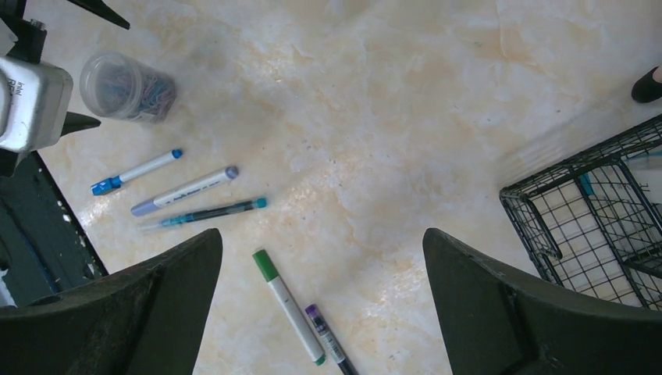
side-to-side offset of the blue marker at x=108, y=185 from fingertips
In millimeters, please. Roughly 228 millimeters left for the blue marker at x=108, y=185.
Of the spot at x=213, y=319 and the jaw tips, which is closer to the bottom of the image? The spot at x=213, y=319 is nearer the bottom of the image than the jaw tips.
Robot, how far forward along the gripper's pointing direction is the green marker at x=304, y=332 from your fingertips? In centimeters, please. It's 2.3 centimeters.
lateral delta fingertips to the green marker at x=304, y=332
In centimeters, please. Something like 2.1 centimeters left.
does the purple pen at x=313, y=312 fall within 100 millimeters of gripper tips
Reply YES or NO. NO
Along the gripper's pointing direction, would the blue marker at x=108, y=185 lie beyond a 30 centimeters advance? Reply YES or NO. NO
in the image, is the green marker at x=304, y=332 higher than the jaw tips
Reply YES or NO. NO.
